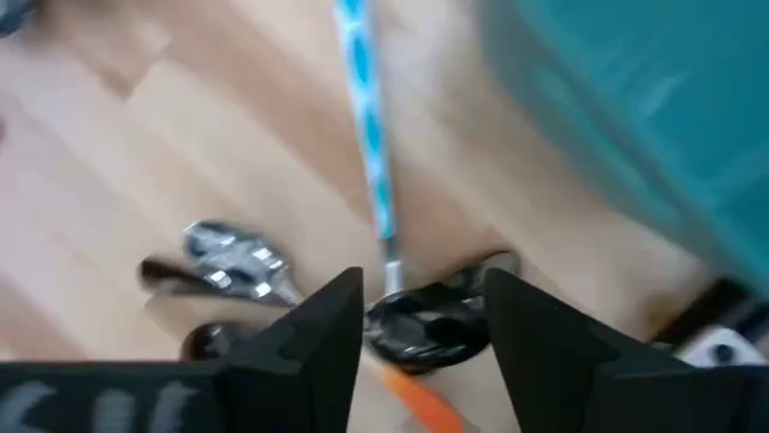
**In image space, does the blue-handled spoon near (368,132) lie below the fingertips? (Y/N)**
N.

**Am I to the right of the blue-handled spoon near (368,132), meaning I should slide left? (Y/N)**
Y

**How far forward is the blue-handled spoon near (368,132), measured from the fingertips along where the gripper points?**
In the pointing direction, the distance still to close between the jaws and the blue-handled spoon near (368,132) is 0.102 m.

